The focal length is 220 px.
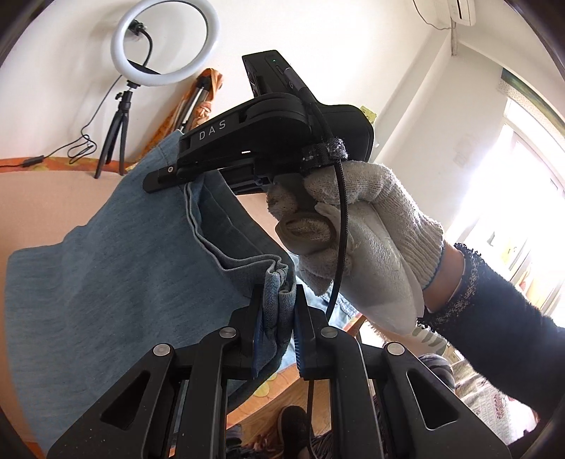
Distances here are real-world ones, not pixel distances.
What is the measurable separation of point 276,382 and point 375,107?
1.438 m

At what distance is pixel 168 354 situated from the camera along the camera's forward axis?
0.210 ft

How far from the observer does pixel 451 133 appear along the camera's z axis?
1.121 meters

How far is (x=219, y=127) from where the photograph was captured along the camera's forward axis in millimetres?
114

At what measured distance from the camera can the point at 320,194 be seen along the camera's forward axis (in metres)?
0.126

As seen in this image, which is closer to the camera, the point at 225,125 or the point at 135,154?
the point at 225,125

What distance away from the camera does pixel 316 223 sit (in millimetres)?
129

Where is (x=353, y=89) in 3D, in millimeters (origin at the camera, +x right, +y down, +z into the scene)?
(381, -740, 879)

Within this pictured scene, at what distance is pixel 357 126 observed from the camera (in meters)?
0.119

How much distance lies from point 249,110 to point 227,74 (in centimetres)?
61.2

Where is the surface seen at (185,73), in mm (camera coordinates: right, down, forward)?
(-221, -381, 371)

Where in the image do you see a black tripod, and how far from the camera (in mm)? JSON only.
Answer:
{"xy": [123, 106], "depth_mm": 339}

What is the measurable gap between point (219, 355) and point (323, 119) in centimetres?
12.9

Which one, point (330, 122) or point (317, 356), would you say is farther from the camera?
point (330, 122)

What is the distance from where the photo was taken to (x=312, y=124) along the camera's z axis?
0.113 metres

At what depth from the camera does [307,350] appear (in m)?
0.071

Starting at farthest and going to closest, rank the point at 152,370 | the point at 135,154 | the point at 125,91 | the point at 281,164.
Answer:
the point at 135,154 → the point at 125,91 → the point at 281,164 → the point at 152,370

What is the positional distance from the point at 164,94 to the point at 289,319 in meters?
0.646

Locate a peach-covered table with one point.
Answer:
(53, 198)
